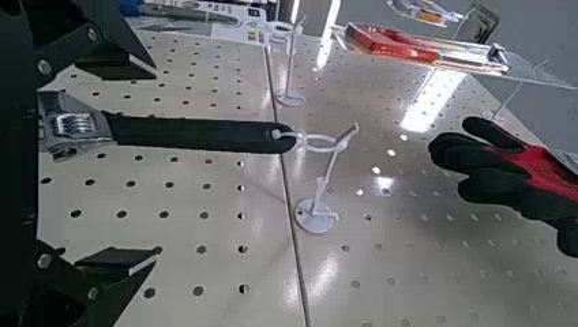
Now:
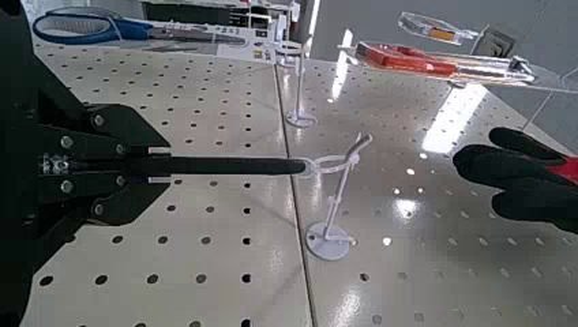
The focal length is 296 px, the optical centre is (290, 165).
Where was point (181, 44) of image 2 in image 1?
[175, 22]
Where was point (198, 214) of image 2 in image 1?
[195, 191]
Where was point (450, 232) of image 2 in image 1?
[423, 209]
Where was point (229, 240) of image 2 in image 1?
[225, 215]
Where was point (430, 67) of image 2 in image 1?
[414, 54]
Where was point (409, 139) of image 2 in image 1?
[392, 121]
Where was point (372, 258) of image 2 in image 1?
[354, 231]
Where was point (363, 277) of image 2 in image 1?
[344, 248]
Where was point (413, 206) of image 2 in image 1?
[392, 185]
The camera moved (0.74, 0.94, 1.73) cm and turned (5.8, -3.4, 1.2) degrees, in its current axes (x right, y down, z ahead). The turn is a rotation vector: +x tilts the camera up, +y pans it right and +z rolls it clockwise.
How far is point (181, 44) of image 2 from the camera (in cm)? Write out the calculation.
In image 1: (175, 22)
Lens distortion: small
With the camera's turn undone = (175, 22) rotated by (-5.8, 3.4, -1.2) degrees = (197, 62)
Parallax in y = 62 - 44 = 18 px
Pixels from centre = 62 - 165 = -103 px
Depth = (focal length × move down - pixels from centre × move ahead) / parallax = (296 × 0.94 - (-103) × 1.73) / 18 = (278.24 - (-178.19)) / 18 = 456.43 / 18 = 25.4 cm
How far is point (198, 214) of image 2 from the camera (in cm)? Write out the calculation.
In image 1: (195, 191)
Lens distortion: small
With the camera's turn undone = (195, 191) rotated by (-5.8, 3.4, -1.2) degrees = (214, 223)
Parallax in x = 214 - 198 = 16 px
Pixels from centre = 214 - 290 = -76 px
Depth = (focal length × move right - pixels from centre × move ahead) / parallax = (296 × 0.74 - (-76) × 1.73) / 16 = (219.04 - (-131.48)) / 16 = 350.52 / 16 = 21.9 cm
